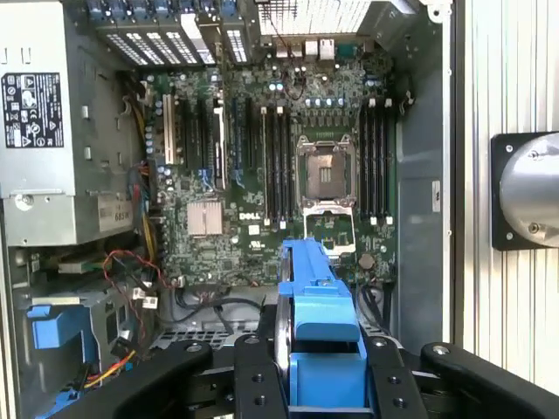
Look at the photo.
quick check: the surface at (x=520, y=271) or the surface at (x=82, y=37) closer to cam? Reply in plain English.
I'd say the surface at (x=82, y=37).
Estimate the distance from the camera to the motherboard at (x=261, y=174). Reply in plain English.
That's 447 millimeters.
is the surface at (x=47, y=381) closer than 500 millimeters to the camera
Yep
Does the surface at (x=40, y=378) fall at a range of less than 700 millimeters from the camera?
Yep
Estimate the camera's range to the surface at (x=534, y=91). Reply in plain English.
It's 466 millimeters away.
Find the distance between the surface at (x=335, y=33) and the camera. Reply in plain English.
About 401 millimeters from the camera.
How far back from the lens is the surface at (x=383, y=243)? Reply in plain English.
I'd estimate 460 millimeters.
